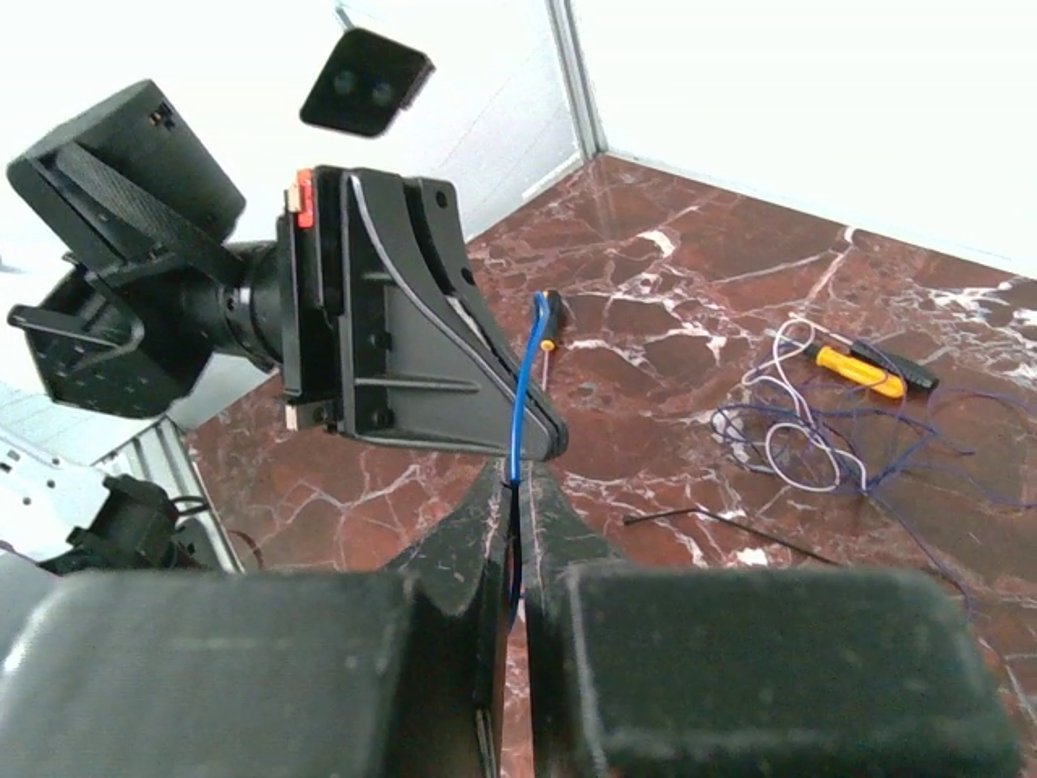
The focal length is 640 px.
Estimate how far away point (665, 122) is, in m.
0.842
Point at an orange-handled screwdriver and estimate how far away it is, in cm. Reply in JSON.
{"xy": [851, 368], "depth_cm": 53.2}
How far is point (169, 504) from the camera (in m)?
0.509
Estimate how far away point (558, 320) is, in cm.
69.9
